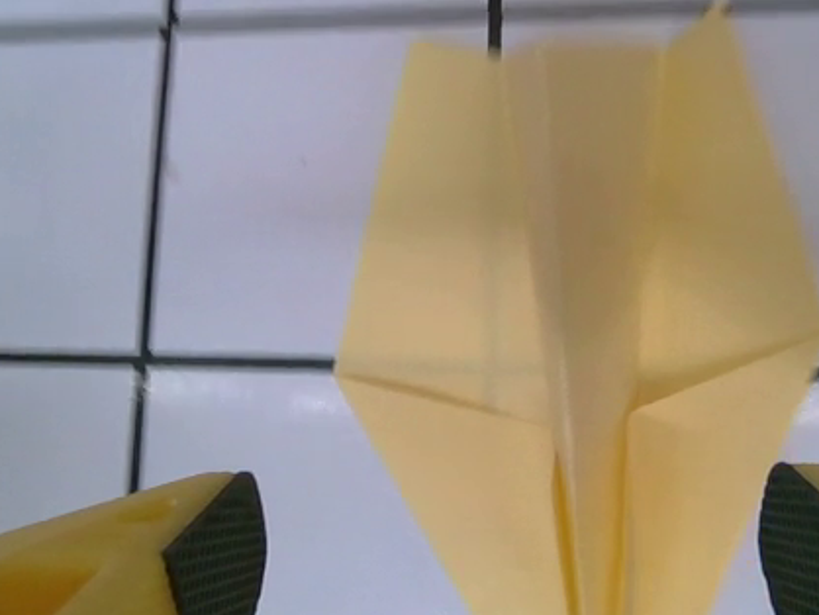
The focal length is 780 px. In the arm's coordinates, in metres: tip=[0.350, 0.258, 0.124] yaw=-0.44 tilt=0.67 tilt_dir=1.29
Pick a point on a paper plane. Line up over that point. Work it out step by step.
Paper plane: at (577, 333)
Where the gripper would land: (563, 437)
Gap right in the picture ≈ 0.005 m
Gap up in the picture ≈ 0.028 m
Picture right, in the arm's axes = (cos(yaw), sin(yaw)) = (cos(-0.44), sin(-0.44)) = (0.905, -0.426)
Picture up, in the arm's axes = (-sin(yaw), cos(yaw)) = (0.426, 0.905)
Move = gap right · picture right + gap up · picture up = 0.005 · (0.905, -0.426) + 0.028 · (0.426, 0.905) = (0.016, 0.023) m
Target = tip + move = (0.350, 0.258) + (0.016, 0.023) = (0.366, 0.281) m
Length of the move = √(0.016² + 0.023²) = 0.028 m
Lined up already (within 0.02 m)? 0.028 ≥ 0.02, so no
